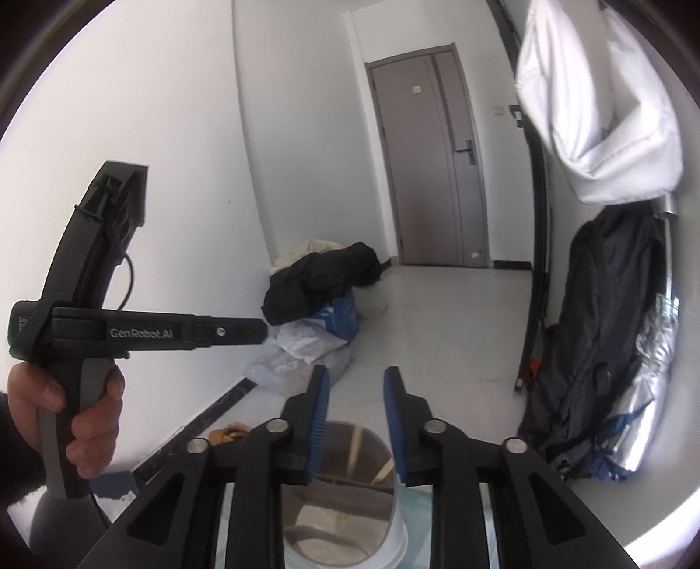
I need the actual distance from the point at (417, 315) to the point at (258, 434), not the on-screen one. 62.3 inches.
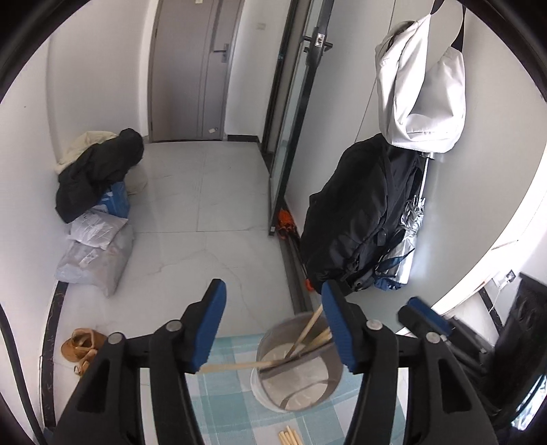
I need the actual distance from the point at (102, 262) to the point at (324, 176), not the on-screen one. 40.5 inches.
